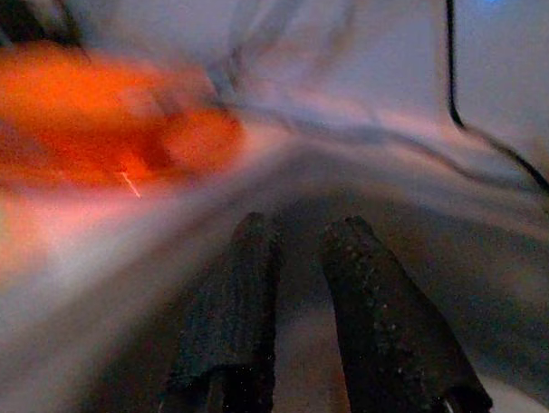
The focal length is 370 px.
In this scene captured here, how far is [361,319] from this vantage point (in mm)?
68

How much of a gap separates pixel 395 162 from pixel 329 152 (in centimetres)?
6.7

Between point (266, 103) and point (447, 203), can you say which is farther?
point (266, 103)

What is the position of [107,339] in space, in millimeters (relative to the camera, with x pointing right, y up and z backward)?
(-71, -56, -153)

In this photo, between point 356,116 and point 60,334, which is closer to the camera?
point 60,334

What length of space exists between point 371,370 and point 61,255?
0.181m

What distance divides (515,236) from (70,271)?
0.322 meters

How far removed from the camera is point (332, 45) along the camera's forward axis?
381mm

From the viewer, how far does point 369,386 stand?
6.3cm

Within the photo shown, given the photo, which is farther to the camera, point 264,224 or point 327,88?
point 327,88

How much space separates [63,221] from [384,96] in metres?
0.320

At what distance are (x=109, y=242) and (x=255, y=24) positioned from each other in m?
0.304

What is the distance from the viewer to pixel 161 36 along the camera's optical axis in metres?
0.468

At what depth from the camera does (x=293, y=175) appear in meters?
0.316

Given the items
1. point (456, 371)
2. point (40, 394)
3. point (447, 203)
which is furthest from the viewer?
point (447, 203)

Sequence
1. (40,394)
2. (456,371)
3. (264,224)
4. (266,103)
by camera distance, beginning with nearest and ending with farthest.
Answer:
(456,371) < (264,224) < (40,394) < (266,103)

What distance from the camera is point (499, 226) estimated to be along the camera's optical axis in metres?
0.298

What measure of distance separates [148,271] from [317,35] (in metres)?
0.310

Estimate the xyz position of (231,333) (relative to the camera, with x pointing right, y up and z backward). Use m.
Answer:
(-0.007, -0.021, -0.061)

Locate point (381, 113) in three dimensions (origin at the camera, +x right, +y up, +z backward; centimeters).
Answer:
(11.6, 10.2, -39.0)

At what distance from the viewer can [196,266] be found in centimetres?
20.5

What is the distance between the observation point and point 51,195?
239 mm

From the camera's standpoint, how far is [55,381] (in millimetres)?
133
